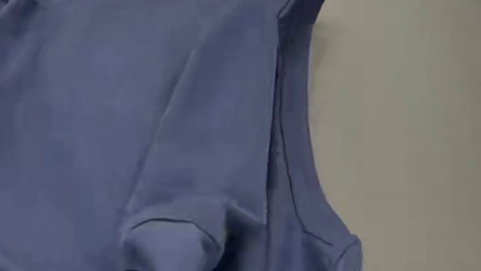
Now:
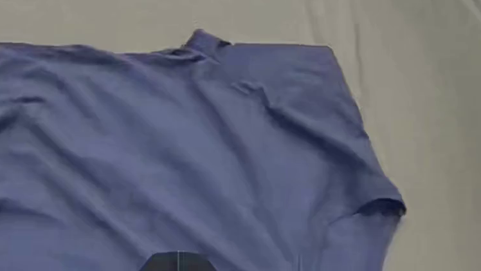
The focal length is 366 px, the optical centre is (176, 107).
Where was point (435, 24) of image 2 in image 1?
out of view
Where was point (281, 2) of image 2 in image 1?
out of view
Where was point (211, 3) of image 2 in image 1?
out of view
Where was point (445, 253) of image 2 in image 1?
out of view
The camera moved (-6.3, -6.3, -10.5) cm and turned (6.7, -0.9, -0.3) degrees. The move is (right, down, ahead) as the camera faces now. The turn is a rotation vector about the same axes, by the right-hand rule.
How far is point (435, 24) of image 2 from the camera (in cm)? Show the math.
Same point in image 1: out of view, so can't triangulate
Depth ≈ 51.7 cm
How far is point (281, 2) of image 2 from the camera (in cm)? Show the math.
Same point in image 1: out of view, so can't triangulate
Depth ≈ 58.0 cm
